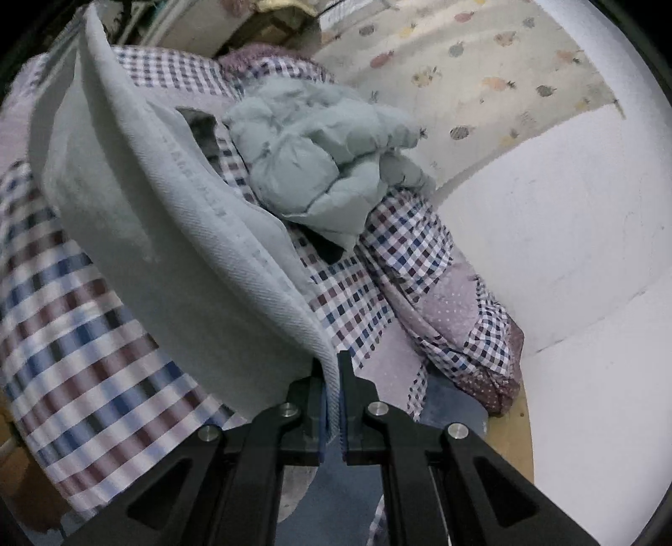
**Estimate how far from the lens the point at (366,178) is. (in m) Roughly is fine.**
The image puts the point at (366,178) at a depth of 0.57 metres.

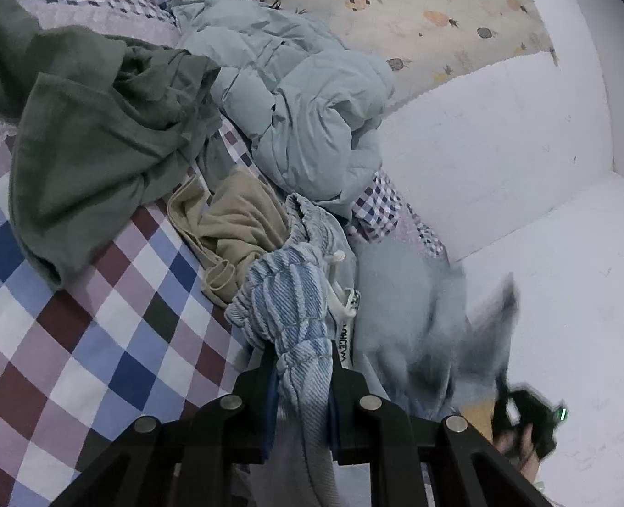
**Estimate how far from the lens the point at (144,327) is. (in m) Roughly is fine.**
The image puts the point at (144,327) at a depth of 0.14 metres.

